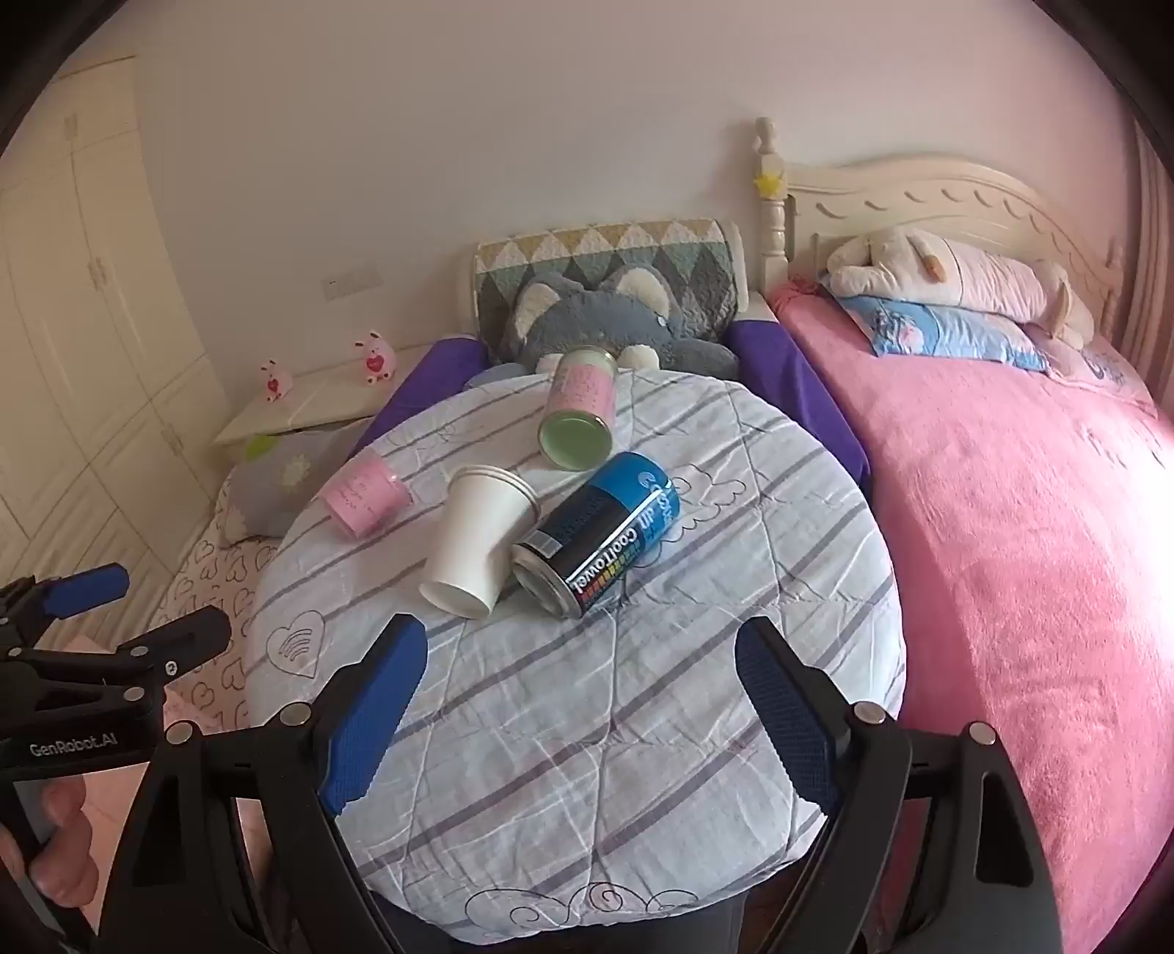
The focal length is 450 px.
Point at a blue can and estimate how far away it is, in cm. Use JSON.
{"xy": [569, 561], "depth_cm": 26.4}
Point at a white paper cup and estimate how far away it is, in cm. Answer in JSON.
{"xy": [491, 505], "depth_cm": 30.6}
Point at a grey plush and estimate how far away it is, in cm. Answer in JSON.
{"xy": [605, 316], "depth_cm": 92.8}
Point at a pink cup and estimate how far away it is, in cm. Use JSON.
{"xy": [365, 494], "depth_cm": 35.9}
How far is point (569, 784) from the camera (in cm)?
21.1
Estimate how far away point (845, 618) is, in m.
0.252
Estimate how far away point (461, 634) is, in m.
0.296
